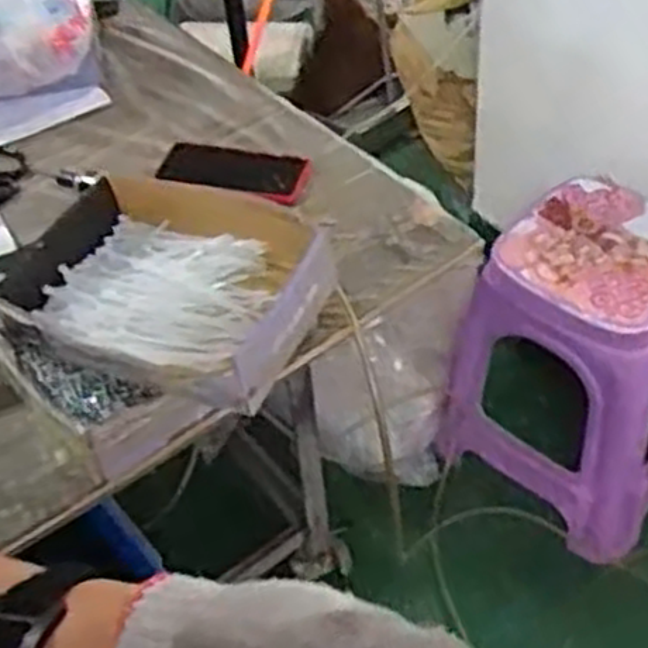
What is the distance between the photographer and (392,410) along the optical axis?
1.604 meters

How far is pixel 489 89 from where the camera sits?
5.940ft

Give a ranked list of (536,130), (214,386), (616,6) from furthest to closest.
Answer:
(536,130) > (616,6) > (214,386)

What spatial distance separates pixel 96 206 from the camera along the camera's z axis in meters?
0.936

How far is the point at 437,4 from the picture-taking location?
2.063 metres

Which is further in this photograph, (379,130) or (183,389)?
(379,130)

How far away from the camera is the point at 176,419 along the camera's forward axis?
84.6cm

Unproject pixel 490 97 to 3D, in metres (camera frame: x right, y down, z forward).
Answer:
(0.317, -0.430, 1.819)

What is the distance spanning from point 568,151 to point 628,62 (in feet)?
0.773

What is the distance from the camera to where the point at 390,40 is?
85.15 inches

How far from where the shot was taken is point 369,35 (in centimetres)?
229.2

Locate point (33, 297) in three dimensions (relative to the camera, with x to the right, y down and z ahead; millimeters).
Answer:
(-258, -25, 899)

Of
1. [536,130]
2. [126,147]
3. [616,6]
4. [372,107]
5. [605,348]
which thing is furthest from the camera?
[372,107]

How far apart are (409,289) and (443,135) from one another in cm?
123.1

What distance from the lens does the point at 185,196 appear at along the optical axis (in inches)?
36.71

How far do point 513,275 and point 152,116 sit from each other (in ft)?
1.791

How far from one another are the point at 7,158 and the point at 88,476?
454 millimetres

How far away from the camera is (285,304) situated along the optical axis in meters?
0.820

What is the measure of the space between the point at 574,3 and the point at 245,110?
2.259 feet

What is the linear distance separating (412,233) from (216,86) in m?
0.396

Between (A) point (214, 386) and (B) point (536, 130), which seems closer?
(A) point (214, 386)

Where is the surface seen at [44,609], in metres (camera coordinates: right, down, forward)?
(-0.098, 0.100, 0.364)
